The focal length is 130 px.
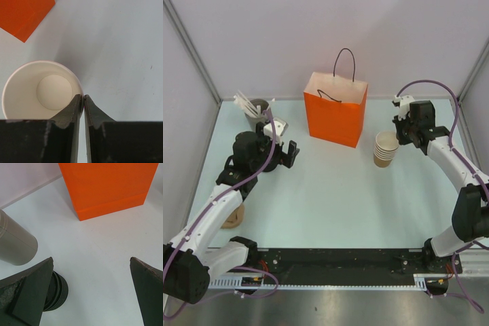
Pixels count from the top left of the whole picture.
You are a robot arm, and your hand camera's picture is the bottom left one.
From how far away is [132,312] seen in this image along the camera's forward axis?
30.2cm

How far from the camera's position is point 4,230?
28.7cm

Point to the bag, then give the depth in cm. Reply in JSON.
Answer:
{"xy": [108, 186], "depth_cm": 30.9}

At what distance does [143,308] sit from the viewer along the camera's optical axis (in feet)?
0.350

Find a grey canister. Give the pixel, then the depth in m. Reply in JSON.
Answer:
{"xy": [10, 244], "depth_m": 0.314}

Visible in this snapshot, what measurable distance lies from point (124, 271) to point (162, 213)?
0.708ft

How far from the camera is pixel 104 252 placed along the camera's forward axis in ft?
1.213

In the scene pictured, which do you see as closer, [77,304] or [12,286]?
[12,286]

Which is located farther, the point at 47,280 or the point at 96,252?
the point at 96,252

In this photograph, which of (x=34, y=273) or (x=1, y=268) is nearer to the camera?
(x=34, y=273)

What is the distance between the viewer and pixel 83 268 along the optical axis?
364 millimetres

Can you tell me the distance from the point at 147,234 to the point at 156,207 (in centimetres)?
10.0

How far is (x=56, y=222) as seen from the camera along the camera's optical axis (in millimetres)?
436

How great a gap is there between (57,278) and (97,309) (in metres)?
0.128

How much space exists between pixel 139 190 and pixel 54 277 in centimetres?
30.7

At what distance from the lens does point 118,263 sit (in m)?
0.351

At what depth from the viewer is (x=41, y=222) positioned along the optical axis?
0.448 metres

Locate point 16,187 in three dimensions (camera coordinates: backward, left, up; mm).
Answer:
(-493, 233, 204)

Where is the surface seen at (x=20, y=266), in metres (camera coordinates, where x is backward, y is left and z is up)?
(-0.401, 0.178, -0.064)
